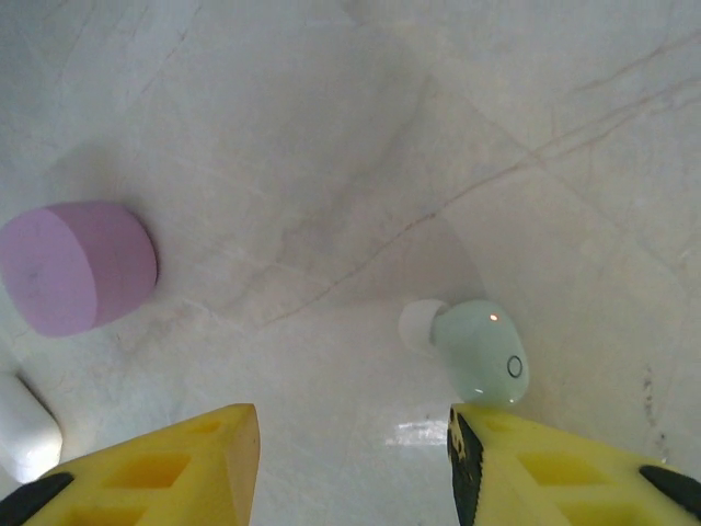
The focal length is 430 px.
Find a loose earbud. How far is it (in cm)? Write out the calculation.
Location: (473, 353)
Edges: (424, 299), (524, 394)
Apparent size = √((524 − 424)² + (394 − 299)²) = 138 px
True size ≈ 2.9 cm
Depth = focal length × true size / apparent size = 430 × 2.9 / 138 = 9.0 cm
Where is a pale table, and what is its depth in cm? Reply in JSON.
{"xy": [330, 164], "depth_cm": 9.9}
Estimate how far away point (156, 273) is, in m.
0.139
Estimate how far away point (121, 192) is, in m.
0.141
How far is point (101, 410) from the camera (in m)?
0.194
